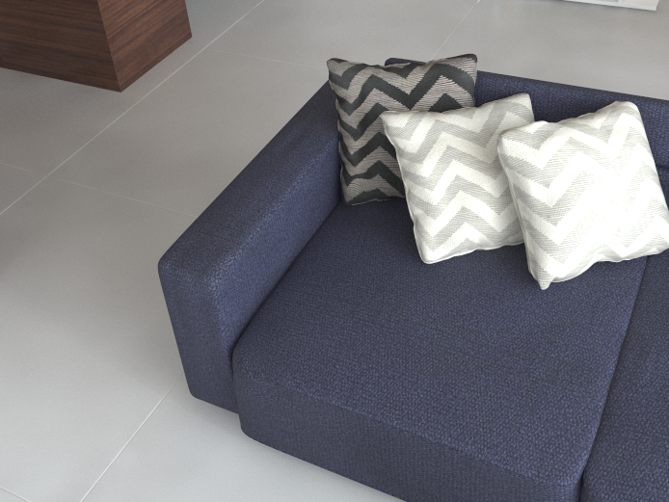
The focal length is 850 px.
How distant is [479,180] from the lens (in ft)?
7.04

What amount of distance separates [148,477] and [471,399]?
0.84 meters

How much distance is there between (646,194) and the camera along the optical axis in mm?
2100

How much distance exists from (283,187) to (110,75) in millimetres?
1768

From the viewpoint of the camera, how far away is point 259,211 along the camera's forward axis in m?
2.12

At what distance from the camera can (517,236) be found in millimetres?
2170

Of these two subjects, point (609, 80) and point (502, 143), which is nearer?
point (502, 143)

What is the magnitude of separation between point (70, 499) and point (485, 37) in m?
2.60

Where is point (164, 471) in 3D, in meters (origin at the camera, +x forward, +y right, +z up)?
(2.19, -0.42, -0.54)

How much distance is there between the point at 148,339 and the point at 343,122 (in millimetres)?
856

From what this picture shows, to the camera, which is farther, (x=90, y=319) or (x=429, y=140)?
(x=90, y=319)

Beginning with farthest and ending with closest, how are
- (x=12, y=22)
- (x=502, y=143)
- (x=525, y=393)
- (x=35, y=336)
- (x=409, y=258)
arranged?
1. (x=12, y=22)
2. (x=35, y=336)
3. (x=409, y=258)
4. (x=502, y=143)
5. (x=525, y=393)

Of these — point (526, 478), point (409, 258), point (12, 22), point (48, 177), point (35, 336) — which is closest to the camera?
point (526, 478)

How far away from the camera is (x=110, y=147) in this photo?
333cm

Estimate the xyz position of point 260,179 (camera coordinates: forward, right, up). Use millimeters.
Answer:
(2209, -192, 185)

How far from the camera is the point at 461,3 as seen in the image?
405 centimetres

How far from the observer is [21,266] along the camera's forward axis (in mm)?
2822

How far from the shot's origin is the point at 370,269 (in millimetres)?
2193

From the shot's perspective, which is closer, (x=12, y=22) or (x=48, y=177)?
(x=48, y=177)

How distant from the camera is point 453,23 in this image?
12.8ft

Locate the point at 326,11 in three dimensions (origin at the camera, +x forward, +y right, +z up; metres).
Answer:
(4.11, -0.04, 1.18)

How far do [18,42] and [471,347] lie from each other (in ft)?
9.04

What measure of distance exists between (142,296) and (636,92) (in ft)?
6.68
